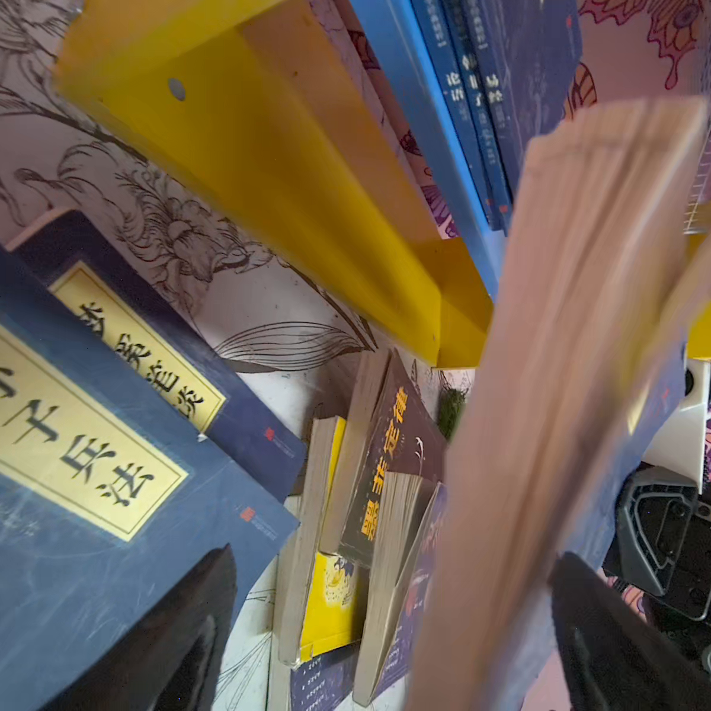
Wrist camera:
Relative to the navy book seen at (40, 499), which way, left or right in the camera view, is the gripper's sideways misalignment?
right

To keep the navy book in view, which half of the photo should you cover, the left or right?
right

